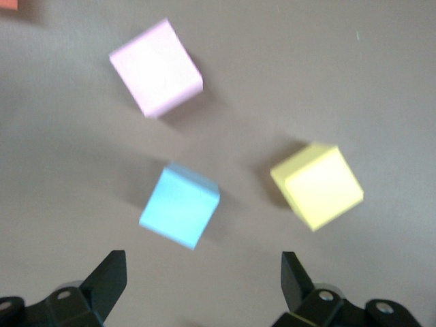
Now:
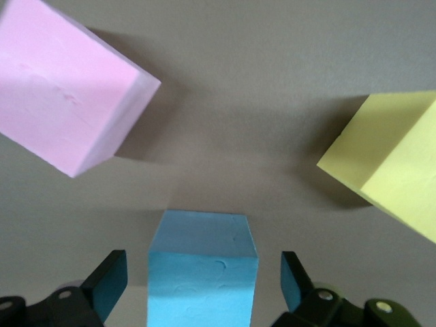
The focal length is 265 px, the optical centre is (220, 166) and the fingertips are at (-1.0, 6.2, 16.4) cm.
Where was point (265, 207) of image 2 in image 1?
[230, 186]
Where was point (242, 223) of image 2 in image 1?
[215, 187]
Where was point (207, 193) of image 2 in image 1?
[200, 162]
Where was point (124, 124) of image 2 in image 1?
[177, 102]
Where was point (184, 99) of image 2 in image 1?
[211, 103]
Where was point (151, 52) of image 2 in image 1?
[204, 70]
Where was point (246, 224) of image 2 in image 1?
[217, 188]
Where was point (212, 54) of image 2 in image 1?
[236, 85]
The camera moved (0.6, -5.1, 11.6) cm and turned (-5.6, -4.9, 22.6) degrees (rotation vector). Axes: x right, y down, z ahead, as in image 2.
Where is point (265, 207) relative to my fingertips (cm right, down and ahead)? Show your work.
Match in image 1: (230, 186)
Lens distortion: small
Corrected for the turn = (230, 186) rotated by (5.6, 4.9, -22.6) degrees = (254, 151)
Parallax in y = 151 - 207 = -56 px
Pixels from centre = 151 - 166 = -15 px
Depth = (focal length × move down - pixels from centre × move ahead) / parallax = (265 × (-5.1) - (-15) × 11.6) / (-56) = (-1351.5 - (-174)) / (-56) = -1177.5 / (-56) = 21.0 cm
Right of the camera = (x - centre x) × depth / focal length = (265 - 220) × 21.0 / 265 = 3.6 cm
Down from the camera = (y - centre y) × depth / focal length = (207 - 166) × 21.0 / 265 = 3.2 cm
Offset = (right, down, depth) - fingertips = (3.6, 3.2, 21.0) - (-1.0, 6.2, 16.4) = (4.6, -3.0, 4.6) cm
Is that point where the fingertips would close? no
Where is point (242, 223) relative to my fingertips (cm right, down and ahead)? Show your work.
Match in image 1: (215, 187)
Lens distortion: small
Corrected for the turn = (215, 187) rotated by (5.6, 4.9, -22.6) degrees = (241, 158)
Parallax in y = 158 - 223 = -65 px
Pixels from centre = 158 - 166 = -8 px
Depth = (focal length × move down - pixels from centre × move ahead) / parallax = (265 × (-5.1) - (-8) × 11.6) / (-65) = (-1351.5 - (-92.8)) / (-65) = -1258.7 / (-65) = 19.4 cm
Right of the camera = (x - centre x) × depth / focal length = (242 - 220) × 19.4 / 265 = 1.6 cm
Down from the camera = (y - centre y) × depth / focal length = (223 - 166) × 19.4 / 265 = 4.2 cm
Offset = (right, down, depth) - fingertips = (1.6, 4.2, 19.4) - (-1.0, 6.2, 16.4) = (2.6, -2.0, 3.0) cm
Is that point where the fingertips would close? no
